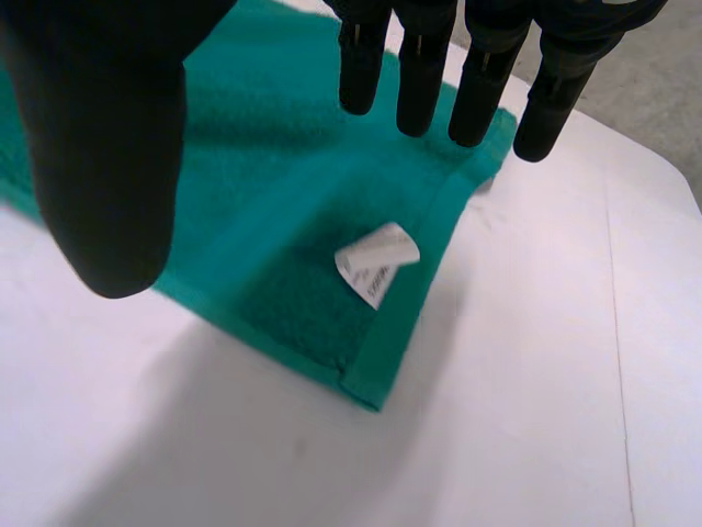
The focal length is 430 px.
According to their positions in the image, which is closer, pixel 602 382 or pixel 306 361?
pixel 306 361

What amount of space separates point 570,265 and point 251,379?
0.23 meters

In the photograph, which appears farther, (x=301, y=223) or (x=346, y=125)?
(x=346, y=125)

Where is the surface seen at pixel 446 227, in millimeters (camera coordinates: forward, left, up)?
(272, -63, 20)

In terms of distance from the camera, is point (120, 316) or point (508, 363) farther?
point (508, 363)

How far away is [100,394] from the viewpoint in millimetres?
142

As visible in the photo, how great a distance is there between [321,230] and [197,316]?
8.5 cm

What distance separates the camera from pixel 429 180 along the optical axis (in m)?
0.30

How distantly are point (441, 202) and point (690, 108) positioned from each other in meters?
0.47

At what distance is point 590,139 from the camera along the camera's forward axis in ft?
1.67

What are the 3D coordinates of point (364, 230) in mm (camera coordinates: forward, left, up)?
(244, -10, 17)

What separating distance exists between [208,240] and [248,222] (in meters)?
0.03

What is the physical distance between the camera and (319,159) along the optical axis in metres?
0.28

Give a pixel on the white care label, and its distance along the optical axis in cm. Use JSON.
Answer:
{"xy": [376, 261], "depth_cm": 22.8}

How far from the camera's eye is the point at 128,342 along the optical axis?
157mm

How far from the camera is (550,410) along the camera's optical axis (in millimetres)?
201

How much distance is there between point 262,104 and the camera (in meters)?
0.29

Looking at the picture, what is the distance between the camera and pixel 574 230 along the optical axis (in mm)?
331
